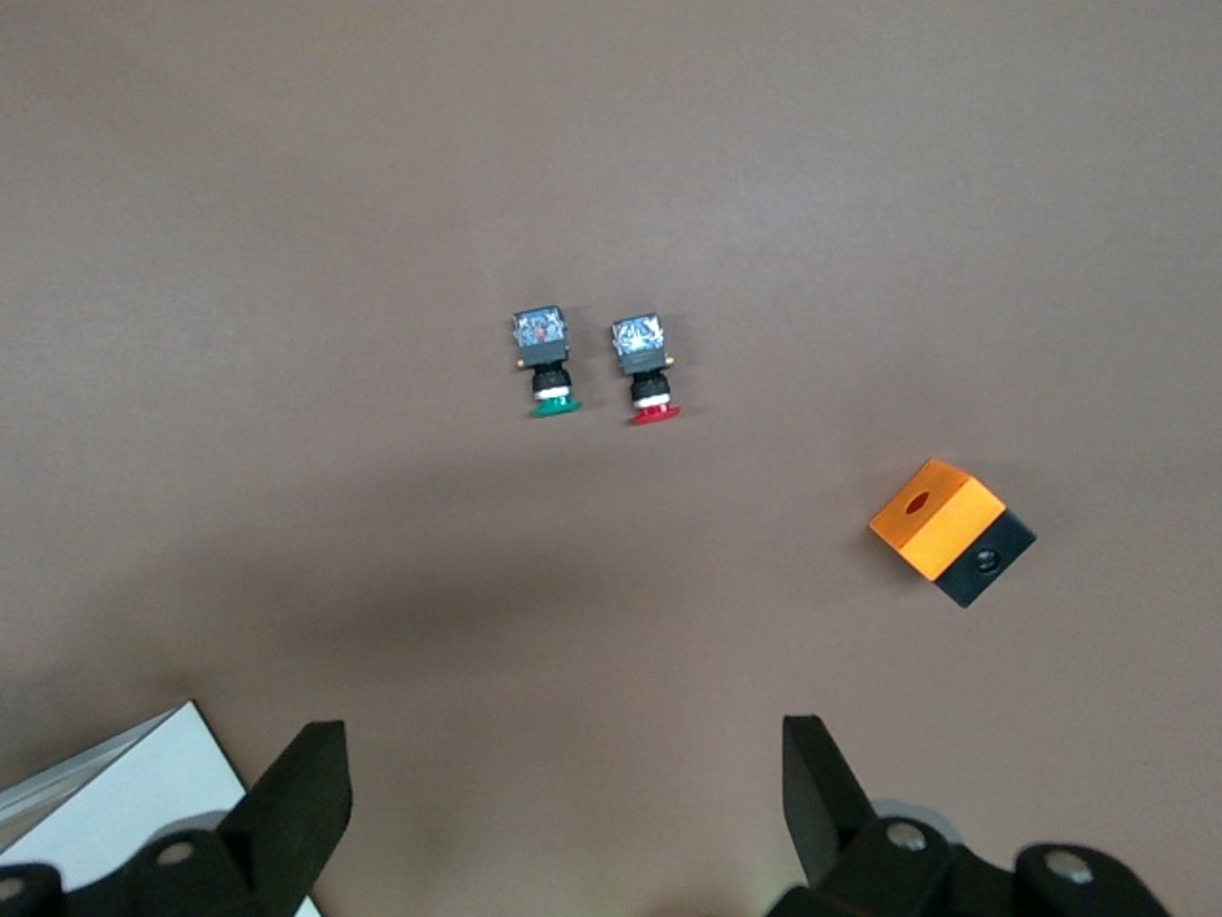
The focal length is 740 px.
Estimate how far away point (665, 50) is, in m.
0.524
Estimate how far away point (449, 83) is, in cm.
53.4
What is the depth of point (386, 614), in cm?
61.6
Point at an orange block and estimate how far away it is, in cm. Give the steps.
Pixel: (944, 507)
Edge pixels: (901, 554), (974, 478)
Span in the image = sqrt((974 - 901)^2 + (554 - 478)^2) = 105 px
Actual span ≈ 7.1 cm
Distance from the camera = focal length * actual span / span in the image = 740 * 7.1 / 105 = 50.0 cm
